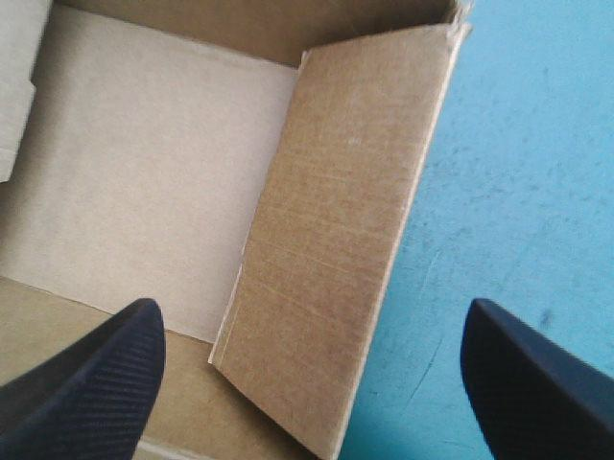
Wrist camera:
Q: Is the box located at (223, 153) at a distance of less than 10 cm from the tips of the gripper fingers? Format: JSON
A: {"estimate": false}
